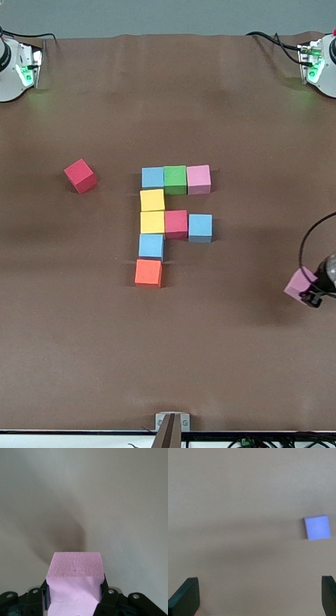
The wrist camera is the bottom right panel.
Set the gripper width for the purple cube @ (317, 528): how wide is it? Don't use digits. seven centimetres
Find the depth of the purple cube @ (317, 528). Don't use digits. fifty-six centimetres
